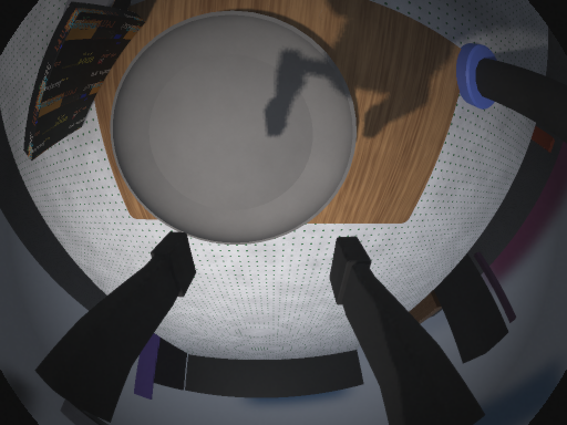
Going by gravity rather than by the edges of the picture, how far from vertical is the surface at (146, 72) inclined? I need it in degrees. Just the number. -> 55
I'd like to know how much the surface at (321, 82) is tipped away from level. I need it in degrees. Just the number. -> 34
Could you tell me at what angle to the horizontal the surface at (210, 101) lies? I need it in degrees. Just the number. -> 0
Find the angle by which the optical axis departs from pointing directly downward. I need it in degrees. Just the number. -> 40
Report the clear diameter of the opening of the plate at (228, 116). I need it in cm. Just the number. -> 24.5
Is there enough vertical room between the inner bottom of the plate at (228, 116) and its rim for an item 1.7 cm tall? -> Yes.
